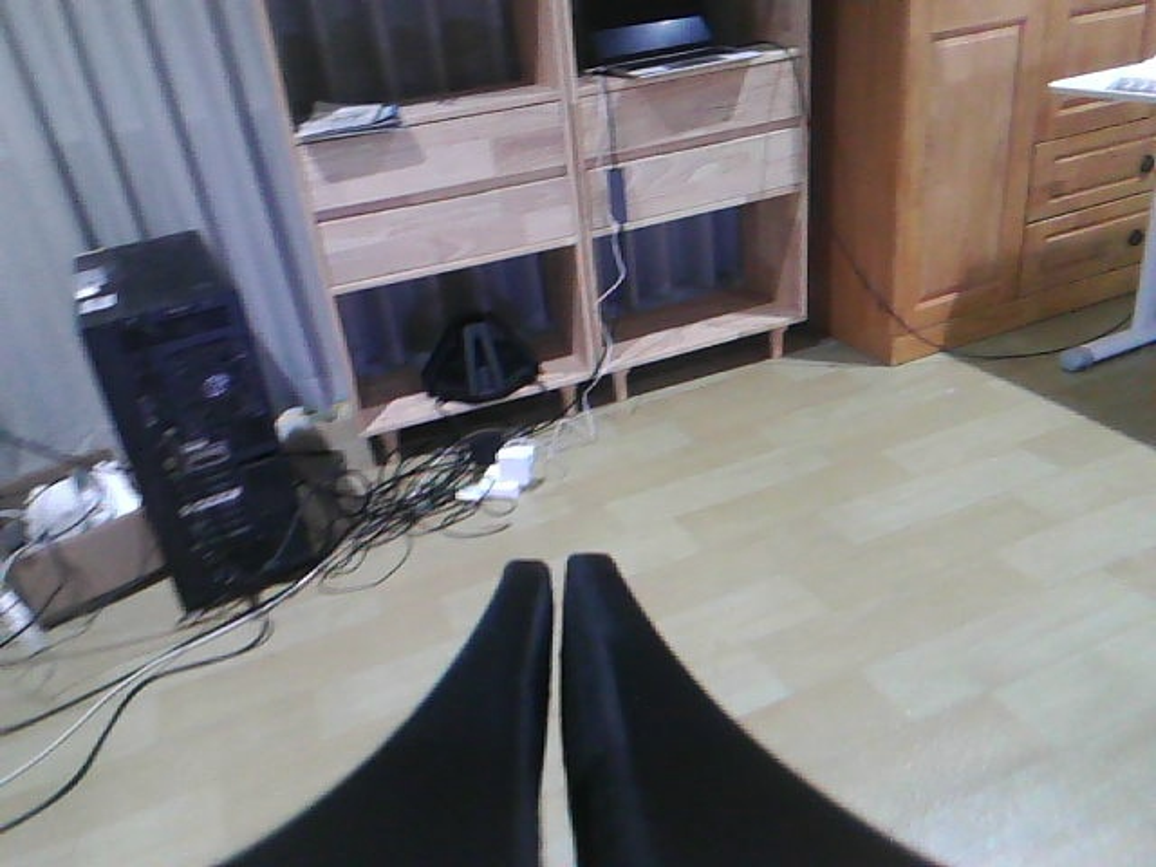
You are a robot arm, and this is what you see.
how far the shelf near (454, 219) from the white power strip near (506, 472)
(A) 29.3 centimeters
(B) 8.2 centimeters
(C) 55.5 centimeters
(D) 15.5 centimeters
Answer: (C)
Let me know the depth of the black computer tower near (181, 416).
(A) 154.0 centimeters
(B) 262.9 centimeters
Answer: (A)
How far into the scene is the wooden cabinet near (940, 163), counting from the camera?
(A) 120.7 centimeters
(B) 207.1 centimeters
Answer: (B)
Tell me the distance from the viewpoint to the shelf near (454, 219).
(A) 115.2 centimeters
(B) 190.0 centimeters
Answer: (B)
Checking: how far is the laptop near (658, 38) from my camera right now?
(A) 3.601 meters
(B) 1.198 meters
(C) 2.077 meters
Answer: (C)
